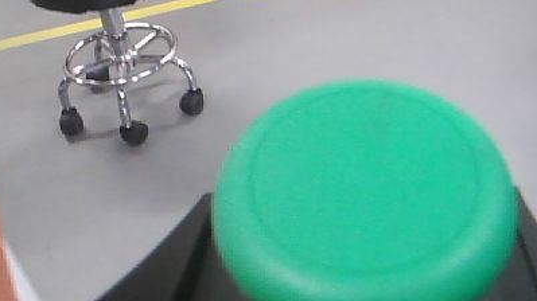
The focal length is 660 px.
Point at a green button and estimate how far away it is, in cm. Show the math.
Pixel: (365, 198)
Endpoints: (214, 211), (516, 211)
Size in pixels = 516 − 214 = 302 px
Physical size ≈ 3.7 cm
Distance = focal length × physical size ÷ size in pixels = 660 × 3.7 ÷ 302 = 8.1 cm
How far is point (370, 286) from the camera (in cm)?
7.3
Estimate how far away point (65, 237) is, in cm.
142.7
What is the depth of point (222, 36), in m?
1.991
